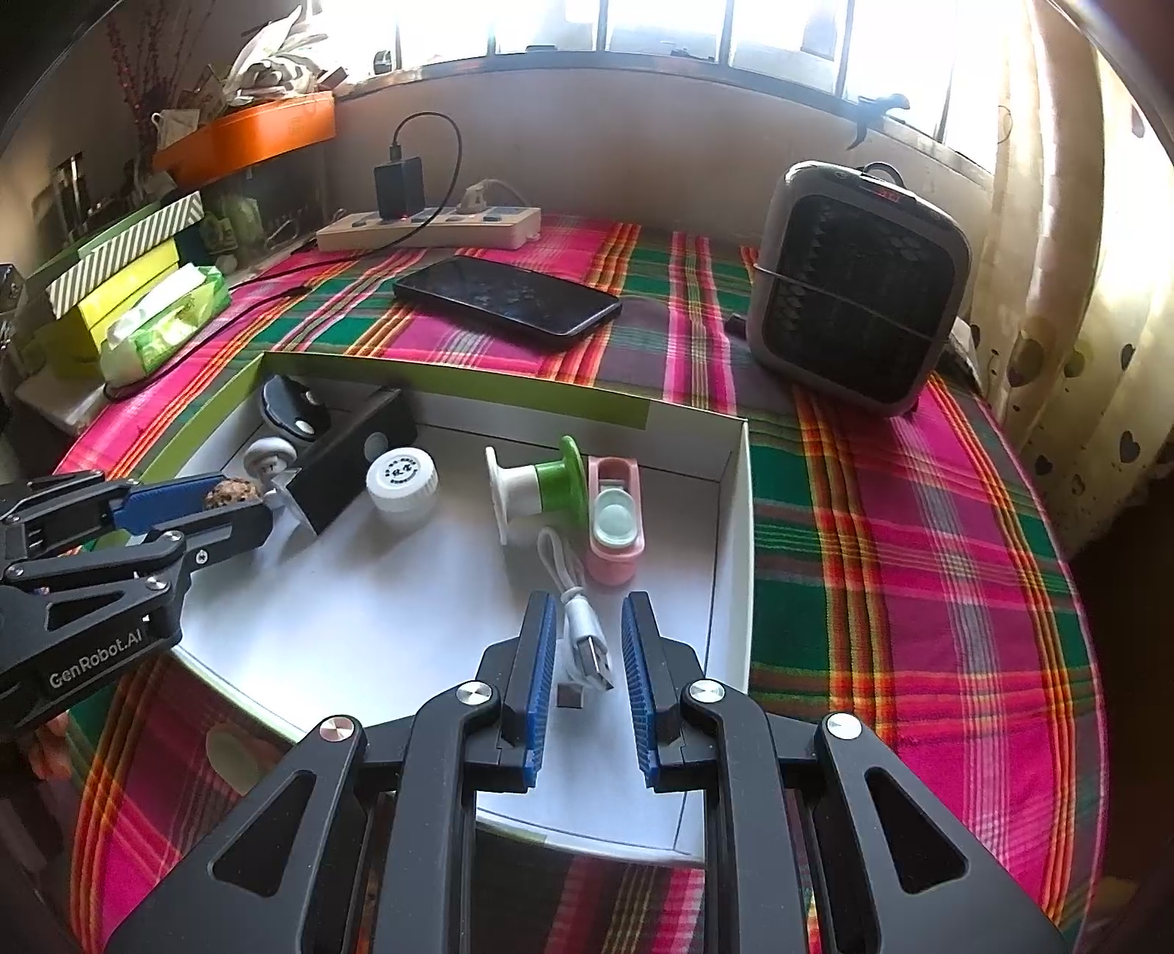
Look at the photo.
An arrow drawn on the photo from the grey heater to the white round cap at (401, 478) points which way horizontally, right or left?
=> left
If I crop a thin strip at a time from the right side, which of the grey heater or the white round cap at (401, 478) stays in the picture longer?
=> the white round cap
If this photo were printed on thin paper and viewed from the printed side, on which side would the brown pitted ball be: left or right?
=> left
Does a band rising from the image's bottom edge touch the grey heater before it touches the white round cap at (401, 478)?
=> no
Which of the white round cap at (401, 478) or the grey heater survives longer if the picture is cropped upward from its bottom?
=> the grey heater
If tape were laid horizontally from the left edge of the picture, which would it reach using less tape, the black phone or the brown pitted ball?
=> the brown pitted ball
